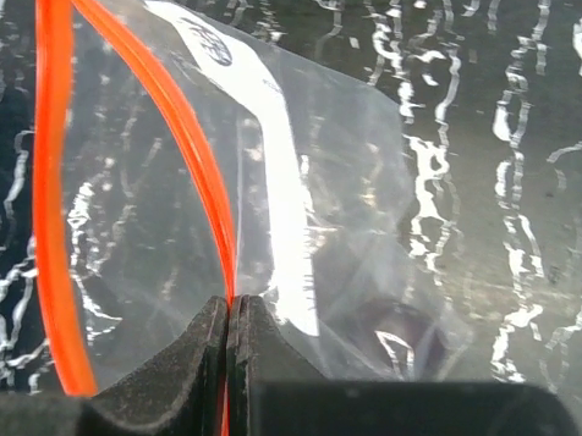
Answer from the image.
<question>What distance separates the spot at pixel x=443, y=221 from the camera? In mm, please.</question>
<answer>384</answer>
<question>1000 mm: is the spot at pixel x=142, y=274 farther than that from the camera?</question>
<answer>No</answer>
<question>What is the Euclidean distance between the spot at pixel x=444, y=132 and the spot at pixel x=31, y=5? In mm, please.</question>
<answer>414</answer>
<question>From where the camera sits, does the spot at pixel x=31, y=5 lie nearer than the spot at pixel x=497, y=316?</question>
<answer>No</answer>
